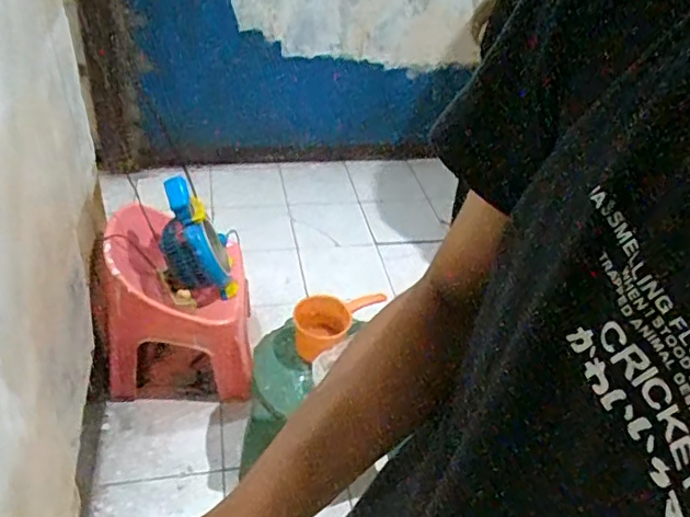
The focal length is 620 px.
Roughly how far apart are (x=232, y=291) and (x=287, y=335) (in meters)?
0.240

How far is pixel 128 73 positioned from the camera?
1.805m

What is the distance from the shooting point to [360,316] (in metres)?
1.482

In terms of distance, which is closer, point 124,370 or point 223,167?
point 124,370

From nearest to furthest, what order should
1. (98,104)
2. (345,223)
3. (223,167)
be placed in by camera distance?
1. (98,104)
2. (345,223)
3. (223,167)

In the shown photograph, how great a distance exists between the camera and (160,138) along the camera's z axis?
7.129 feet

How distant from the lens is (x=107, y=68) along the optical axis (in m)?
1.714

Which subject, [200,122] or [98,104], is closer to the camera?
[98,104]

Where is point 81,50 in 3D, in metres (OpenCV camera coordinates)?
(-0.666, -0.524, 1.577)

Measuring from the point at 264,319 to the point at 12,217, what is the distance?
36.98 inches

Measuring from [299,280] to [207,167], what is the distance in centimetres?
67.4

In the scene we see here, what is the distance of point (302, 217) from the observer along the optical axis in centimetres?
231.8

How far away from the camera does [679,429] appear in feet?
0.759

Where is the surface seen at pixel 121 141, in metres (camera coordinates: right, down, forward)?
(-0.733, -0.381, 2.041)

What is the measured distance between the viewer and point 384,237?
2.237 meters

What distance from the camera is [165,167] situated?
2.301 m

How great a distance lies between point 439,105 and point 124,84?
1.292m

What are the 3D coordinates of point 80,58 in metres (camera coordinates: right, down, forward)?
(-0.693, -0.523, 1.634)

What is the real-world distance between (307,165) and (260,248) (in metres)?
0.557

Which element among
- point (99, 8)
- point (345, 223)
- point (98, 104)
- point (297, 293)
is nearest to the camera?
point (99, 8)

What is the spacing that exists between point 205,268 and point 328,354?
40.9 centimetres

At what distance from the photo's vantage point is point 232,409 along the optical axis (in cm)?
157.1

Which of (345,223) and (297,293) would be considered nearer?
(297,293)
